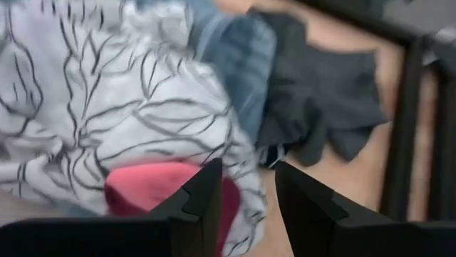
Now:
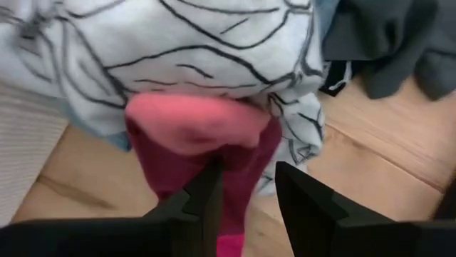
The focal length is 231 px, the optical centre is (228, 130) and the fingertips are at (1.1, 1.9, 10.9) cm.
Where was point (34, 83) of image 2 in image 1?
[56, 192]
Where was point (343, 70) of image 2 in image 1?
[277, 150]
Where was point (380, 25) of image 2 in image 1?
[290, 123]
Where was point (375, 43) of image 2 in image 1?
[291, 132]
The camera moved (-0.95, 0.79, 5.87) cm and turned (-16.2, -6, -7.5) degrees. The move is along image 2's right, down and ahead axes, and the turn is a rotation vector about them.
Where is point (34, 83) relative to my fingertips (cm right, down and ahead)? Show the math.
Match in image 1: (56, 192)
Lens distortion: small
Without the rotation = (56, 192) rotated by (16.2, 6, 7.5) degrees = (92, 104)
Shift in x = 92 - 34 = 58 px
Pixels from centre = 92 - 228 = -136 px
Depth = (focal length * move right - pixels from centre * move ahead) / shift = (231 * (-0.95) - (-136) * 5.87) / 58 = (-219.45 - (-798.32)) / 58 = 578.87 / 58 = 10.0 cm
Right of the camera = (x - centre x) * depth / focal length = (34 - 228) * 10.0 / 231 = -8.4 cm
Down from the camera = (y - centre y) * depth / focal length = (83 - 130) * 10.0 / 231 = -2.0 cm
Offset = (right, down, depth) - fingertips = (-8.4, -2.0, 10.0) - (1.1, 1.9, 10.9) = (-9.5, -3.9, -0.9) cm
Between the fingers? no
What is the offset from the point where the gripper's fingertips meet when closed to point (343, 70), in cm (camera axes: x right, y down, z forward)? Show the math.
Match in image 1: (277, 150)
Lens distortion: small
Without the rotation = (277, 150) rotated by (16.2, 6, 7.5) degrees = (305, 92)
Shift in x = 305 - 343 = -38 px
Pixels from centre = 305 - 228 = 77 px
Depth = (focal length * move right - pixels from centre * move ahead) / shift = (231 * (-0.95) - 77 * 5.87) / (-38) = (-219.45 - 451.99) / (-38) = -671.44 / (-38) = 17.7 cm
Right of the camera = (x - centre x) * depth / focal length = (343 - 228) * 17.7 / 231 = 8.8 cm
Down from the camera = (y - centre y) * depth / focal length = (70 - 130) * 17.7 / 231 = -4.6 cm
Offset = (right, down, depth) - fingertips = (8.8, -4.6, 17.7) - (1.1, 1.9, 10.9) = (7.7, -6.5, 6.8) cm
Between the fingers? no
